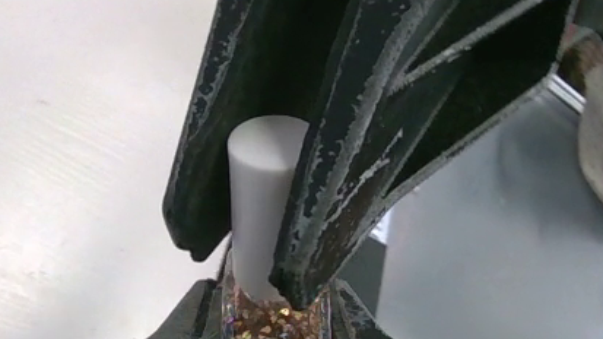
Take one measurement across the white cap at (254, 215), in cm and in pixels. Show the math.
Physical size ≈ 3.1 cm
Edge pixels: (243, 289), (270, 116)
Apparent size = √((270 - 243)² + (289 - 116)²) = 175 px
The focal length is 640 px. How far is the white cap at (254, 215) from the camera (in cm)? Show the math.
Distance = focal length · physical size / apparent size = 640 · 3.1 / 175 = 11.3 cm
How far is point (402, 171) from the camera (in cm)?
12.2
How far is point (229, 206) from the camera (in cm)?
11.3
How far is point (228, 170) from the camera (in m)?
0.106
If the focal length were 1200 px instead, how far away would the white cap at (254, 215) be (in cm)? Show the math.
Distance = focal length · physical size / apparent size = 1200 · 3.1 / 175 = 21.3 cm
